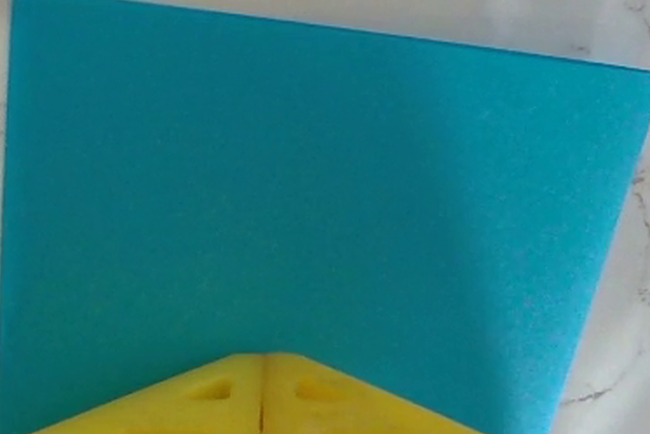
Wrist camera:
Quick one: in the hand's frame, is the sheet at pixel <330, 217> up or down from the tool line, and how far (centimeters)? Format: JSON Positive means down.
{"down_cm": -2.6}
How far left or right should I steer the arm to line up with the sheet at pixel <330, 217> (centimeters)? Format: JSON Count left as positive.
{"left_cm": -0.8}
Depth estimate for the sheet at pixel <330, 217>, please. I need it in centimeters. Format: JSON
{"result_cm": 8.6}
